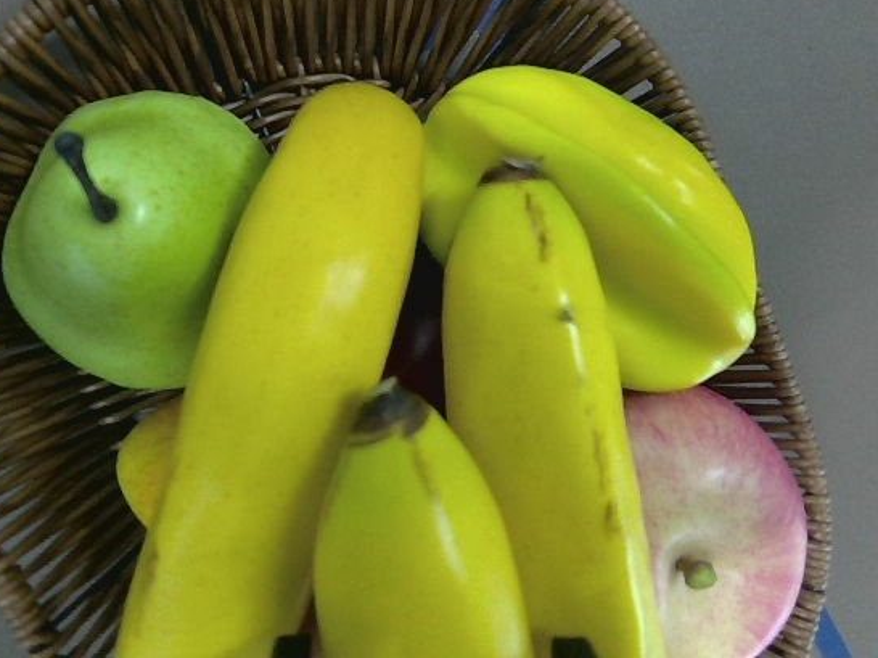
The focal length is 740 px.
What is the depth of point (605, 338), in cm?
14.9
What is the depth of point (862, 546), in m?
0.283
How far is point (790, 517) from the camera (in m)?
0.189
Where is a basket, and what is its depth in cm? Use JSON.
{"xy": [246, 2], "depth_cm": 20.5}
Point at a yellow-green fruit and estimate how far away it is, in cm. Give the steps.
Location: (415, 573)
Edges: (322, 519), (500, 519)
Size in pixels = 500 - 322 = 178 px
Physical size ~ 3.0 cm
Depth = focal length * physical size / size in pixels = 740 * 3.0 / 178 = 12.5 cm
